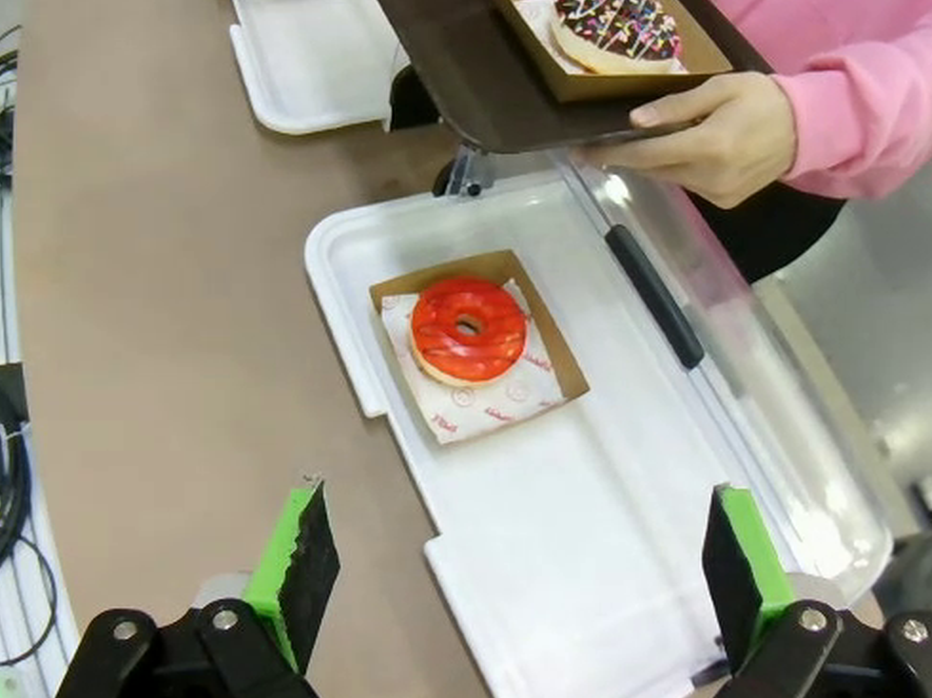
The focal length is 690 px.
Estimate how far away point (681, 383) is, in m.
0.582
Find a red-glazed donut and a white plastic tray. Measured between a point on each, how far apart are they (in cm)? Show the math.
Red-glazed donut: at (468, 326), depth ≈ 53.1 cm
White plastic tray: at (569, 518), depth ≈ 49.4 cm
Gap in the image plane ≈ 16.1 cm
Depth gap = 53.1 − 49.4 = 3.7 cm
Distance = √(gap in the image plane² + depth gap²) = √(16.1² + 3.7²) = 16.5 cm
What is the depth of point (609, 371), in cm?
56.9
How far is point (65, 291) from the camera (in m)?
0.493
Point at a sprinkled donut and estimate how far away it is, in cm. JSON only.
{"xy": [615, 31], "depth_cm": 43.6}
